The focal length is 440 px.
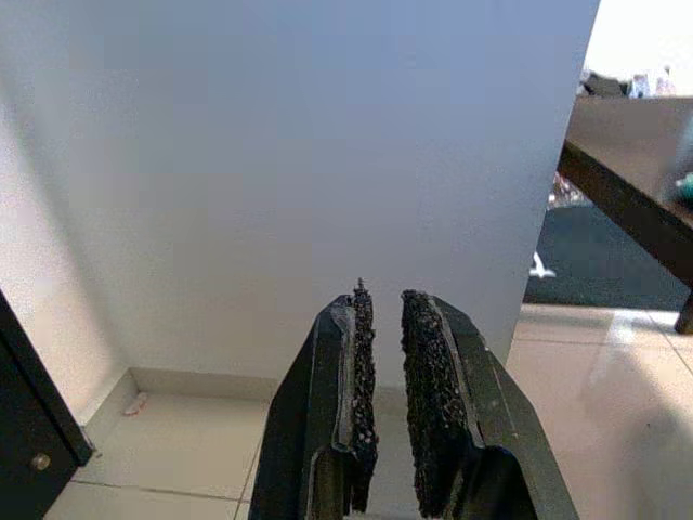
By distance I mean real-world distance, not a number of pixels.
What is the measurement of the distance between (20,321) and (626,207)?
102.2cm

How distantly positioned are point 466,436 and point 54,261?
39.55 inches

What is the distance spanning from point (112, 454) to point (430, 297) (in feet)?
3.628

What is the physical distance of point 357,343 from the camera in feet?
0.268

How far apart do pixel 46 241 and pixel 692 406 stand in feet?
4.683

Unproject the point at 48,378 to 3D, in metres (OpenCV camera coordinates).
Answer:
(-0.583, 0.243, 0.855)

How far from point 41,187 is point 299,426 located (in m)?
0.973

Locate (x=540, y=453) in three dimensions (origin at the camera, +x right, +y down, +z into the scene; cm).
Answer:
(2.9, 3.0, 6.6)

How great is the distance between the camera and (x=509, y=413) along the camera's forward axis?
7.1 centimetres

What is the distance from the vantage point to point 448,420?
7.1 cm

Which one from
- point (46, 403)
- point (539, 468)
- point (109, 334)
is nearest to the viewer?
point (539, 468)

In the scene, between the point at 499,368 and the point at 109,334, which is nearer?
the point at 499,368

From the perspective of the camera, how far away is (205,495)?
887mm

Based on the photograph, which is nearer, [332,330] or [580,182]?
[332,330]

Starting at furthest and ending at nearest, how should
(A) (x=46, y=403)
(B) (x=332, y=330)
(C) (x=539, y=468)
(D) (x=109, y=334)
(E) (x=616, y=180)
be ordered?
(D) (x=109, y=334)
(A) (x=46, y=403)
(E) (x=616, y=180)
(B) (x=332, y=330)
(C) (x=539, y=468)

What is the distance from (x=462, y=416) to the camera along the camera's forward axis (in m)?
0.070

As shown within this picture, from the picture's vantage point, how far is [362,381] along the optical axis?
76 millimetres

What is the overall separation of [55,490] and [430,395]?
1103mm

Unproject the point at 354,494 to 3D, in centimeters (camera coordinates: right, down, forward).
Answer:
(0.1, 3.8, 6.9)

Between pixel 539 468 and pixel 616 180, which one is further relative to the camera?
pixel 616 180

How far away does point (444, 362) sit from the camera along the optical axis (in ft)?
0.267

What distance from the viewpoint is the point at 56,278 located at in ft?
2.886

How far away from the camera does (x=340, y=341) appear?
0.267 ft
